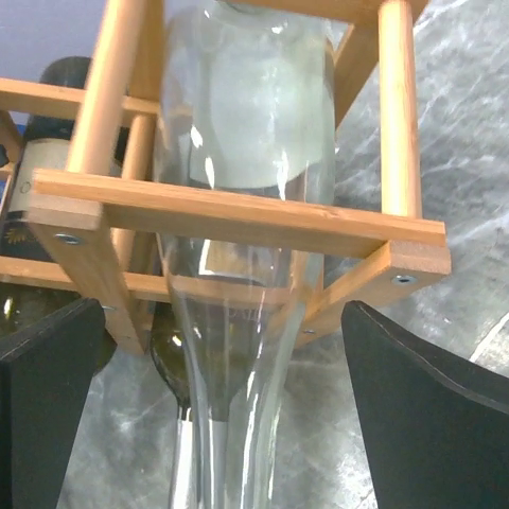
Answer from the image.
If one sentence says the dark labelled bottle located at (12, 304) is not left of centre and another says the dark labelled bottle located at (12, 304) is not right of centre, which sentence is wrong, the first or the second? the first
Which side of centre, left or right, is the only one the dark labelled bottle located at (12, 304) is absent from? right
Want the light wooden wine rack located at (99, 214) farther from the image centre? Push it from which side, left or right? right
